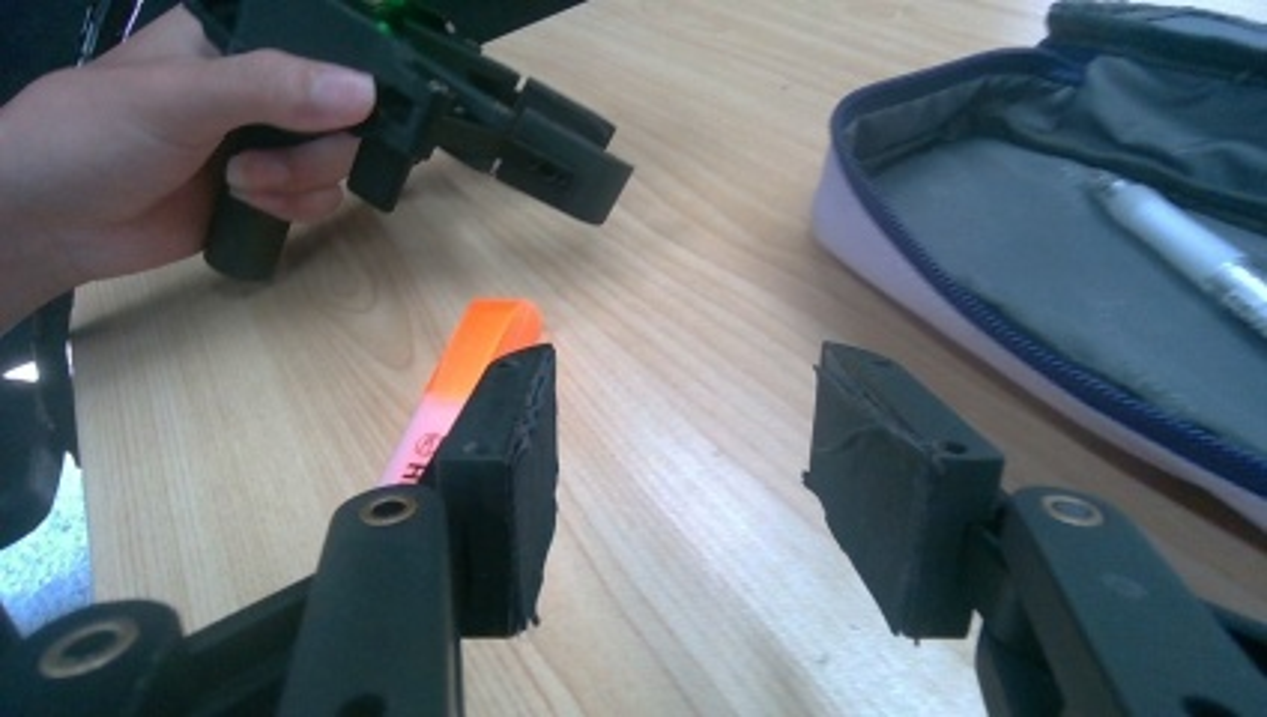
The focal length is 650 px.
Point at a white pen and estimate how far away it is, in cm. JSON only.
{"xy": [1193, 249], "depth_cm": 17.7}
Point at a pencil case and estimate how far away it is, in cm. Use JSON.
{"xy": [960, 216], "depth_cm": 20.3}
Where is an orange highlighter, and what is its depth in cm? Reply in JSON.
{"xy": [500, 330], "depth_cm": 19.5}
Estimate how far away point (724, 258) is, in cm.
22.4
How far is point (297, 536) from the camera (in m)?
0.172
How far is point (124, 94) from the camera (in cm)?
18.0
